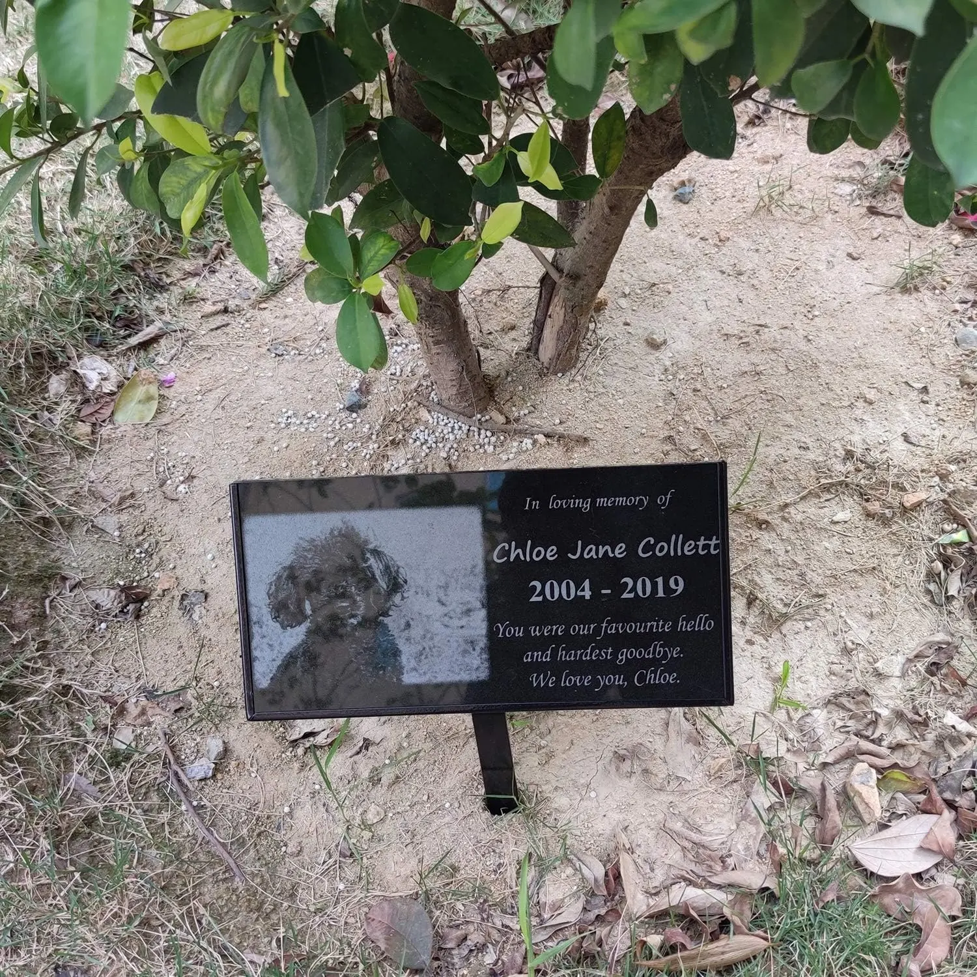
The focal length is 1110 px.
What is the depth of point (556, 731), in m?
0.787
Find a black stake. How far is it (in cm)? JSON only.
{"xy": [495, 761], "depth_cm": 70.8}
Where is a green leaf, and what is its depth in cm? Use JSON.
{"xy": [287, 142], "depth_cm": 42.4}
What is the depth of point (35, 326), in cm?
94.8
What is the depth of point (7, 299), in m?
0.960
